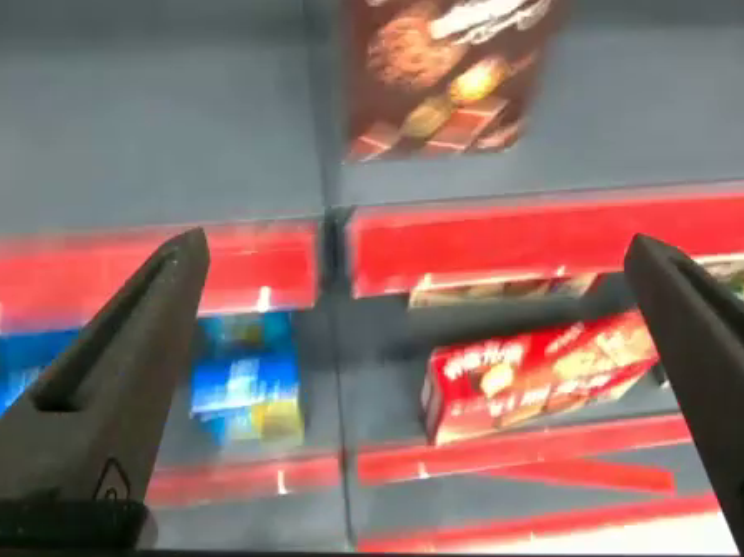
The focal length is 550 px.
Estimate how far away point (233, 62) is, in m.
0.33
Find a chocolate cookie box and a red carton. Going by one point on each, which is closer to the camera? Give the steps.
Chocolate cookie box: pixel (453, 25), depth: about 23.0 cm
Red carton: pixel (508, 379), depth: about 53.2 cm
Compare the depths: 23.0 < 53.2
Closer: chocolate cookie box
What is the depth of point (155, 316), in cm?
9.4
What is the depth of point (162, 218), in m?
0.26
